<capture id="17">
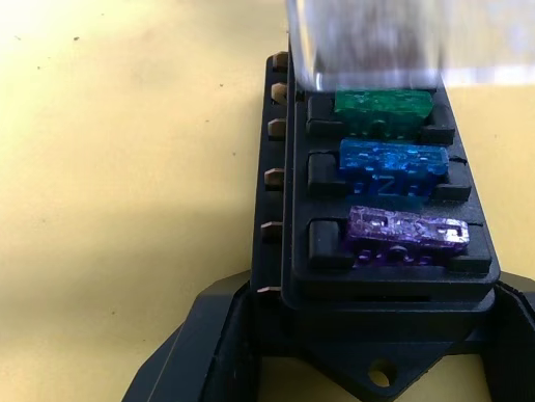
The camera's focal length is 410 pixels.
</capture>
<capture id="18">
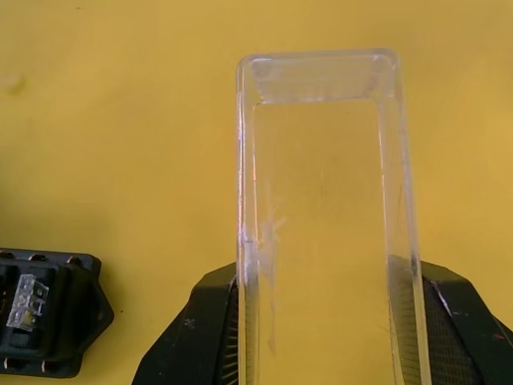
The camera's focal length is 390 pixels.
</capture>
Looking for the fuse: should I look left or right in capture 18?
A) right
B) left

B

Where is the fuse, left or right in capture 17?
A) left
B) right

B

